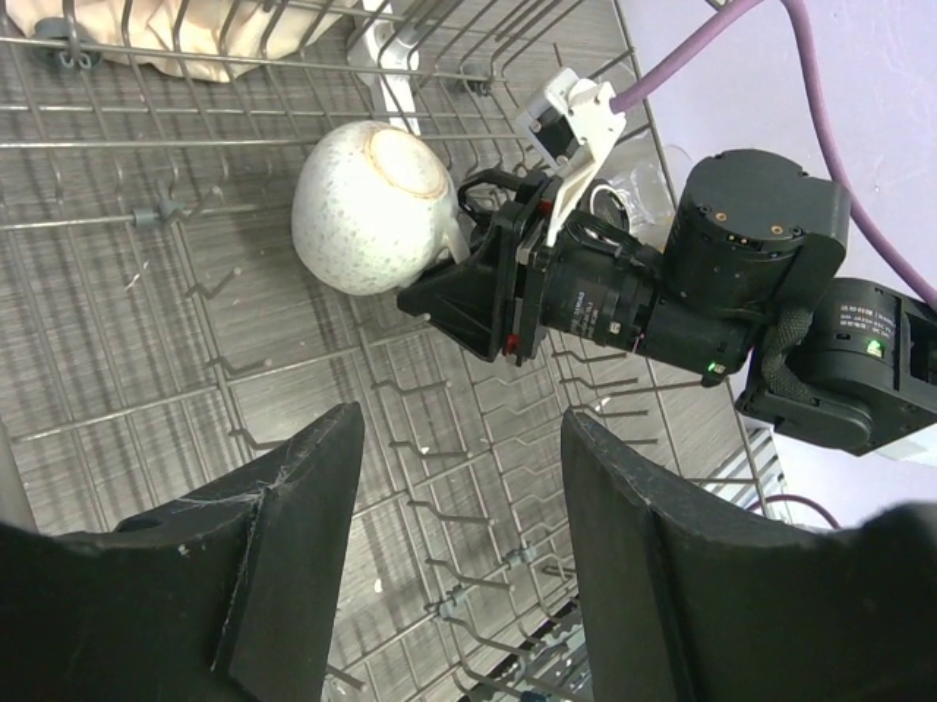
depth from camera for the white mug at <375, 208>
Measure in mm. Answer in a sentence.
The estimated depth of the white mug at <375, 208> from the camera is 317 mm.

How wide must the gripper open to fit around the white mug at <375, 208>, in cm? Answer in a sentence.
The width of the white mug at <375, 208> is 10.0 cm.

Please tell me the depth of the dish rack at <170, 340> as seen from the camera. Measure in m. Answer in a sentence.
The dish rack at <170, 340> appears at a camera distance of 0.362 m.

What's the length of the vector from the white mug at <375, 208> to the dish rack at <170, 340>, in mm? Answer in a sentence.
The dish rack at <170, 340> lies at a distance from the white mug at <375, 208> of about 162 mm.

